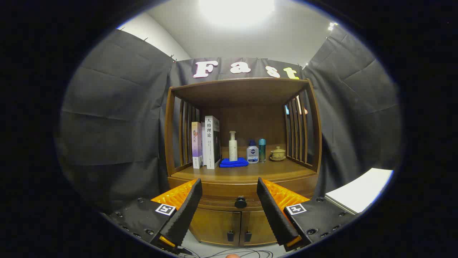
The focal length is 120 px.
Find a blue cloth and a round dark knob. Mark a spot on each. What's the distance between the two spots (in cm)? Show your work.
Blue cloth: at (240, 163), depth ~ 51.8 cm
Round dark knob: at (240, 202), depth ~ 29.3 cm
Offset in the image plane ~ 8.4 cm
Depth offset = 51.8 - 29.3 = 22.5 cm
Straight-line distance = sqrt(offset in the image plane**2 + depth offset**2) = sqrt(8.4**2 + 22.5**2) = 24.0 cm
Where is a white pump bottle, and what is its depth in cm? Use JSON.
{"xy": [233, 142], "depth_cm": 58.4}
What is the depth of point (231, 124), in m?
0.692
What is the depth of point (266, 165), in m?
0.514
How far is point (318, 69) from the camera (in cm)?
94.1
